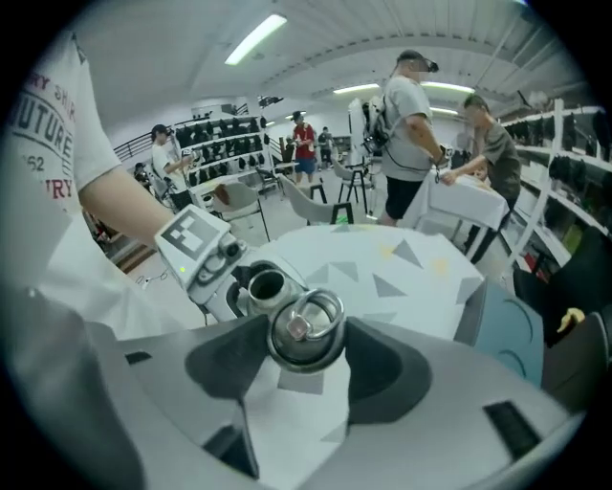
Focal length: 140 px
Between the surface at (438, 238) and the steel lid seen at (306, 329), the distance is 18.5 inches.
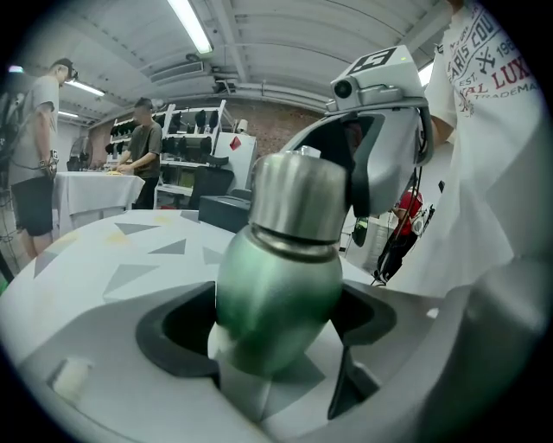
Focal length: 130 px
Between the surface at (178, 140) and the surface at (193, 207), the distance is 45.4 inches.
